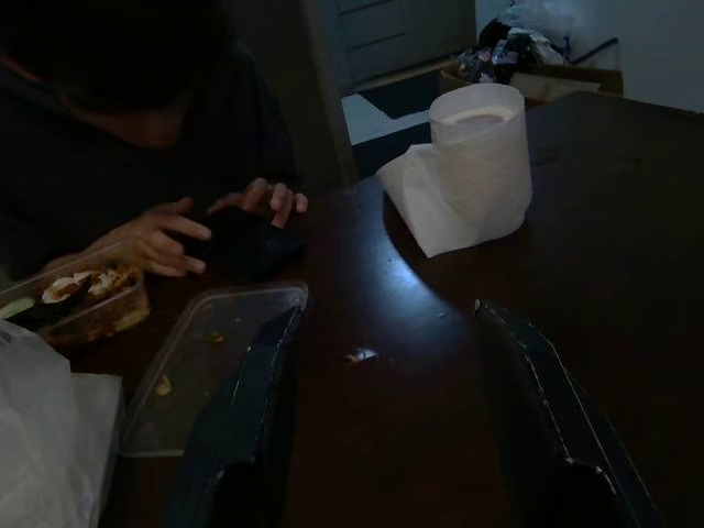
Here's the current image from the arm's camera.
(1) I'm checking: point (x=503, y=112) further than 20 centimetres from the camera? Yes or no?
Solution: Yes.
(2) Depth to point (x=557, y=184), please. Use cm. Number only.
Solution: 44.8
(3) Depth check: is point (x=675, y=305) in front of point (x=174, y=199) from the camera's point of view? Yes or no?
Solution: Yes.
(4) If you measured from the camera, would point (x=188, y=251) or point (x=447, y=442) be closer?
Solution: point (x=447, y=442)
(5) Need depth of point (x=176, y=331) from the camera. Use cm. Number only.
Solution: 38.7
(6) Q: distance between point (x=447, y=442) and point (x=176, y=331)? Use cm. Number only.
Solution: 25.0
